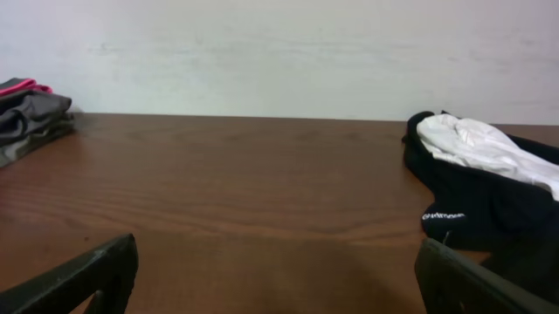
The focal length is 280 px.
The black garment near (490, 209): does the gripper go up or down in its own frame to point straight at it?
Move the gripper down.
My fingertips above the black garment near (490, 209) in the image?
No.
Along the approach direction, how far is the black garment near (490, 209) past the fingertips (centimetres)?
It's 20.0 centimetres.
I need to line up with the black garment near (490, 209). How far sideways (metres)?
Approximately 0.246 metres right.
